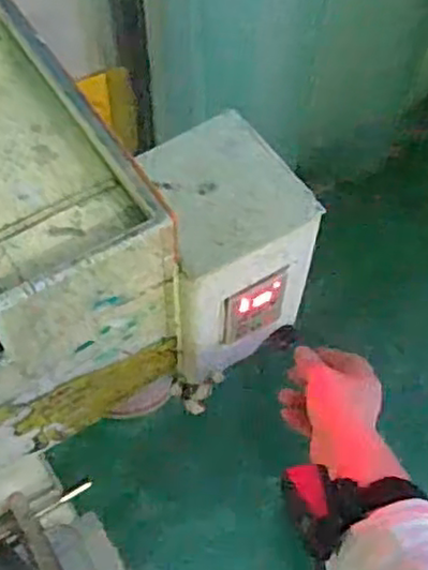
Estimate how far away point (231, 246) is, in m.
0.58
